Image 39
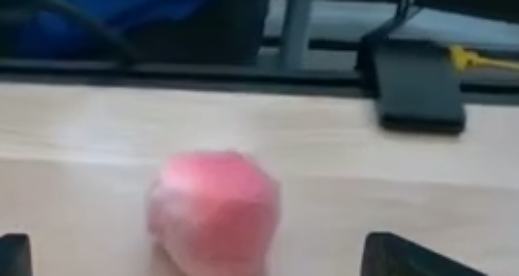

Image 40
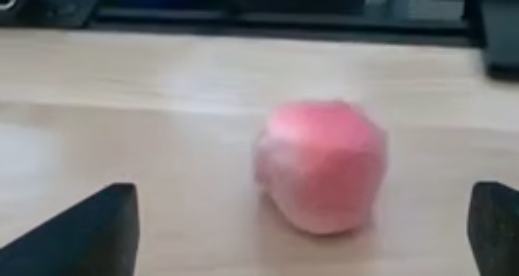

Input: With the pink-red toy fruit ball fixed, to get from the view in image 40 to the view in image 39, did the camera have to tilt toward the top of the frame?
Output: yes
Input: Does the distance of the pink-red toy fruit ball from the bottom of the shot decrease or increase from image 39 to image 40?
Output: increase
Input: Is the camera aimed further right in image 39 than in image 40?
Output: yes
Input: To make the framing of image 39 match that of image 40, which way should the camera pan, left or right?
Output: left
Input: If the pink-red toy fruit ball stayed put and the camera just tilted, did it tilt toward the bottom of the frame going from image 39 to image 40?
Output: yes
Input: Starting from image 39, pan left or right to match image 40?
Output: left
